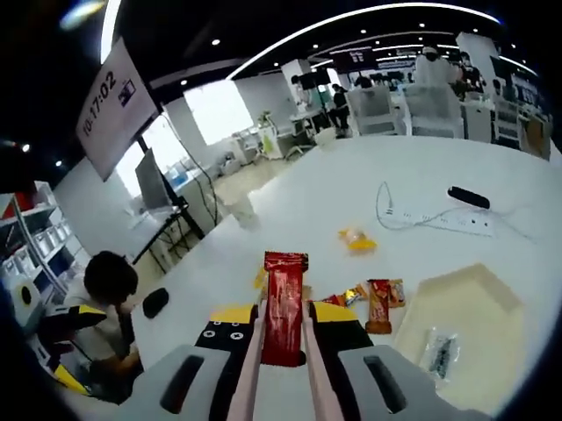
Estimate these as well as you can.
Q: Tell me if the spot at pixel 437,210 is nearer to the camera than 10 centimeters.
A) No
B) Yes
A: A
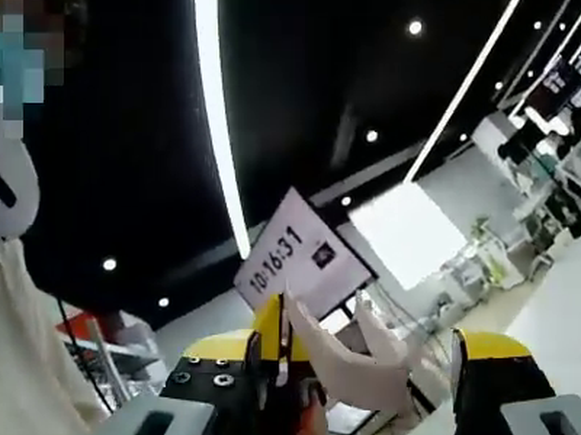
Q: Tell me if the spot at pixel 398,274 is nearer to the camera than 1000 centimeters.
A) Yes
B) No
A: A
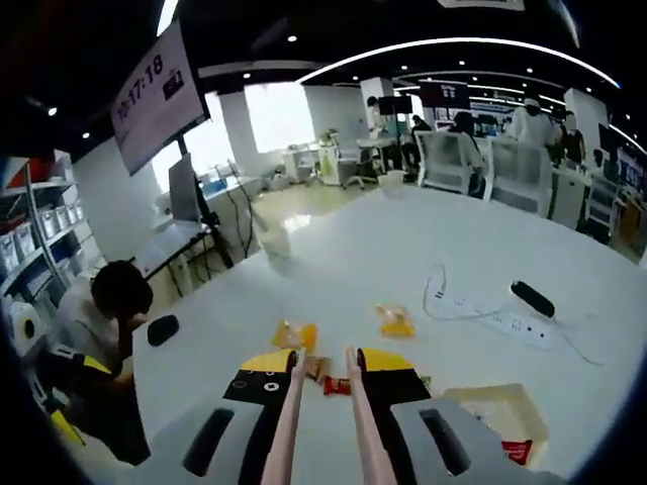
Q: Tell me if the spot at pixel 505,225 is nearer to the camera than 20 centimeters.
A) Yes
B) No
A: B
